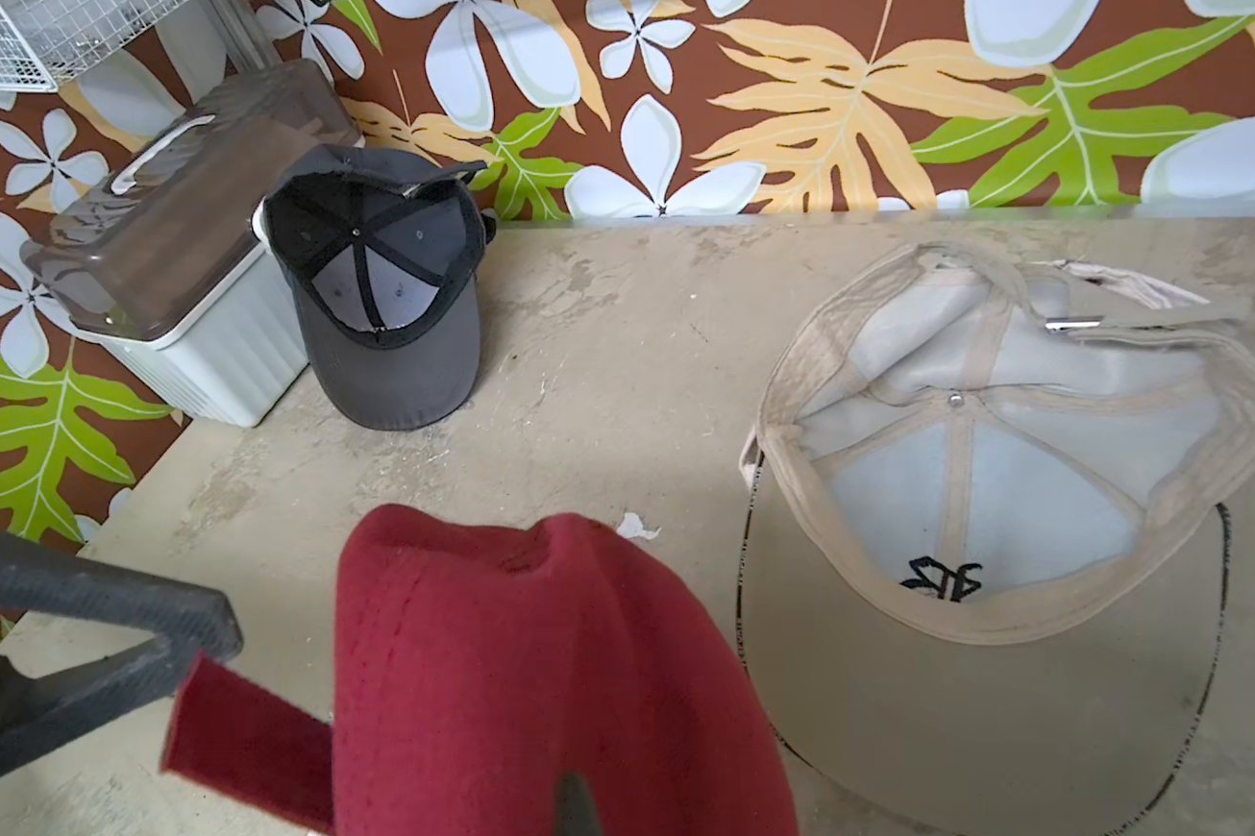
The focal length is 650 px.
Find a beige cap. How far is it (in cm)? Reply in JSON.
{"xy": [1013, 430], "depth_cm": 35.9}
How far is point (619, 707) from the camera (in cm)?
10.3
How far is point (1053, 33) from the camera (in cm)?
44.6
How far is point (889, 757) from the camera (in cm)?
28.7
